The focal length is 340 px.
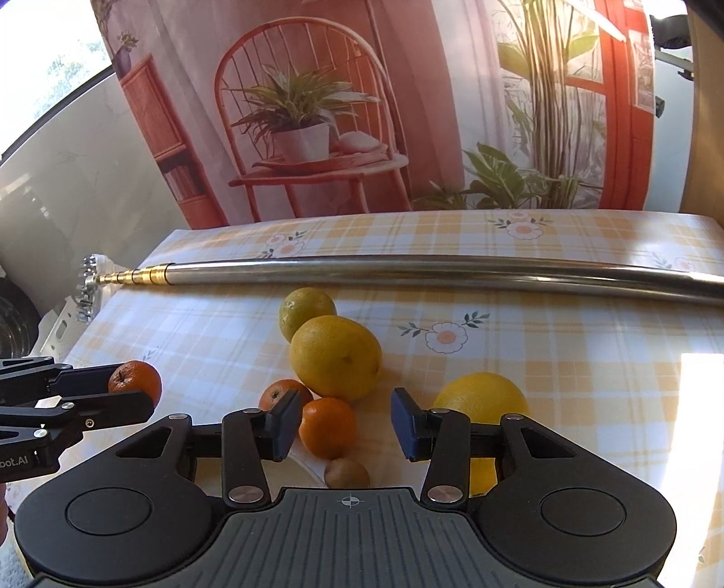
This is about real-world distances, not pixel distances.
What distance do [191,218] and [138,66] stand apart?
518mm

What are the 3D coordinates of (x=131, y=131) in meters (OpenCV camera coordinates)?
(-0.769, -0.659, 0.895)

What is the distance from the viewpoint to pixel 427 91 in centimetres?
49.6

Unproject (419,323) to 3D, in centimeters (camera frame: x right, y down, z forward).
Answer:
(5.6, 0.6, 25.9)

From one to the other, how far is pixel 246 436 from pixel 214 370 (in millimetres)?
220

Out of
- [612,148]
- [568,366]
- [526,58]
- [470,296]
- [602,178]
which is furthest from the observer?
[602,178]

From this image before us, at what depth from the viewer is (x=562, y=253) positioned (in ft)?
0.883

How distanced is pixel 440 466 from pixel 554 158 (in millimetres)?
632

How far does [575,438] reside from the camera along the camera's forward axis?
158mm

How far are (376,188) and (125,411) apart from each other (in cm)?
66.0

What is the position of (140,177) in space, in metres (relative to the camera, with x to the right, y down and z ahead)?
(-0.770, -0.515, 1.012)

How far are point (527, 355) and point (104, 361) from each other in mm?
450

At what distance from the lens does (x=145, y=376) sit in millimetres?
163

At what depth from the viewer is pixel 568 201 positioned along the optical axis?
20.17 inches

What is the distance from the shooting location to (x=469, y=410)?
0.146m

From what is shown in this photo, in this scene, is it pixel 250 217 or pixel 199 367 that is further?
pixel 250 217

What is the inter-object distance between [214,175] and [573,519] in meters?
0.951

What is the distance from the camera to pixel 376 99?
1.775 feet

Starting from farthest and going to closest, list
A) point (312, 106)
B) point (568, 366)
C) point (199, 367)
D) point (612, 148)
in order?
point (312, 106) > point (612, 148) > point (199, 367) > point (568, 366)

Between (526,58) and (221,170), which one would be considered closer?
(526,58)

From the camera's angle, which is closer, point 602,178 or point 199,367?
point 199,367

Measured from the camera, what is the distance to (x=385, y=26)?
0.419m

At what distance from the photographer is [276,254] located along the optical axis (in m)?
0.392
